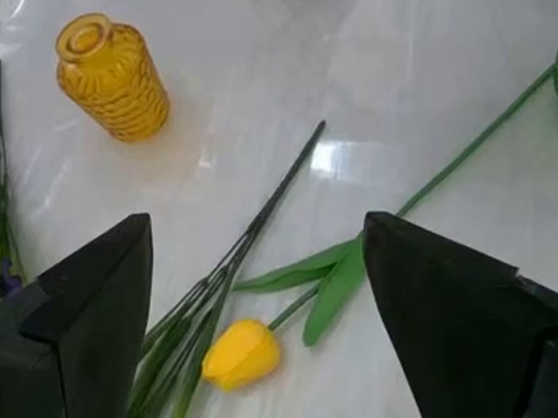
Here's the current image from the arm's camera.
What side-to-side motion aligns the claw with the smooth green stem at pixel <301, 301>, in centimeters?
=> 4.8 centimeters to the right
how far till the fingertips are even with the yellow tulip at pixel <244, 353>
Measure in centimeters.
=> 14.4 centimeters
In the wrist-mounted camera's picture, how far above or below the tool's aim does the yellow tulip at pixel <244, 353> appear, in centimeters?
=> 15.6 centimeters down
I want to know how far the smooth green stem at pixel <301, 301> is from the camera. Measure in centimeters.
=> 32.2 centimeters
From the gripper's perspective, how far above or below its aim is the smooth green stem at pixel <301, 301>, in centimeters?
=> 14.1 centimeters down
